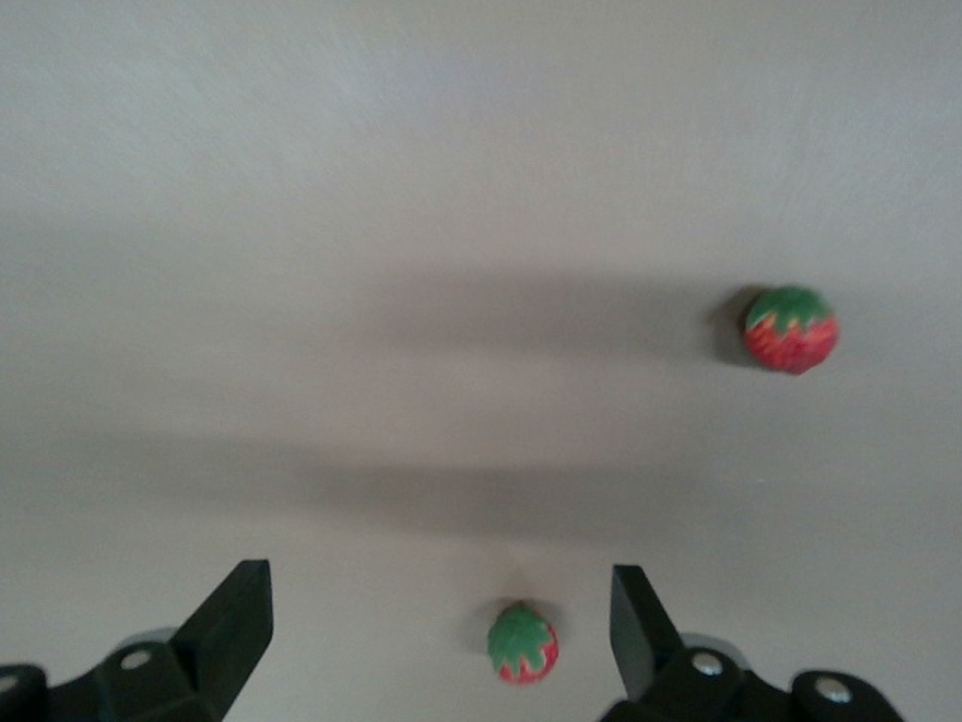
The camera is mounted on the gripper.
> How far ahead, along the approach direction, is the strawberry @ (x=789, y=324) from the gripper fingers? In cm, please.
5.0 centimeters
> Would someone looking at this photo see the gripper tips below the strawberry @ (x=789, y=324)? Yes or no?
Yes
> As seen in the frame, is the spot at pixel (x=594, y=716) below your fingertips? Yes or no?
Yes
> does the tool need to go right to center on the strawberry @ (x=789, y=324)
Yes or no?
Yes
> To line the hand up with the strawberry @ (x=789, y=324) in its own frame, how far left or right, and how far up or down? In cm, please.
12.1 centimeters right / 6.8 centimeters up
